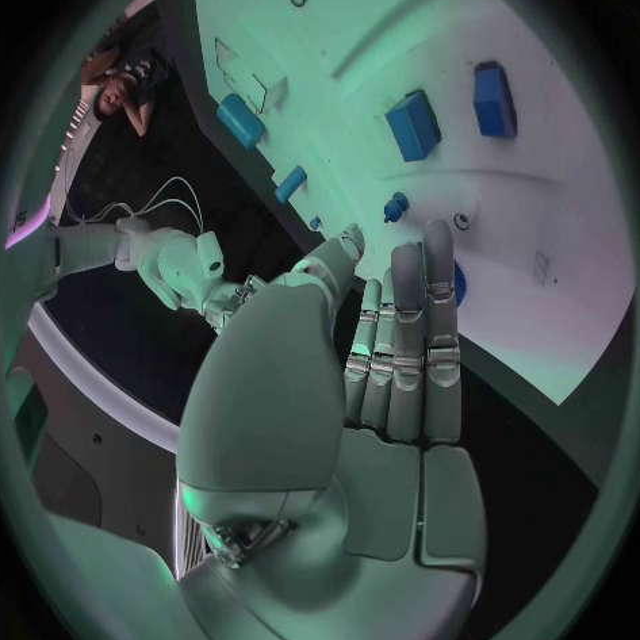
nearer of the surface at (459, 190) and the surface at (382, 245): The surface at (459, 190)
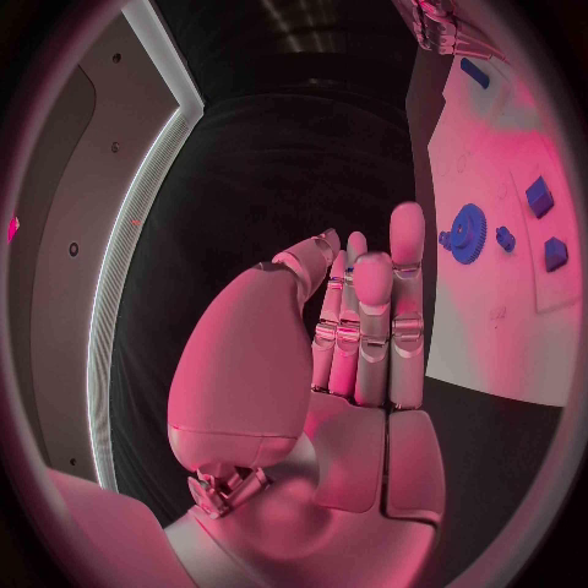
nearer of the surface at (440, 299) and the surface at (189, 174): The surface at (440, 299)
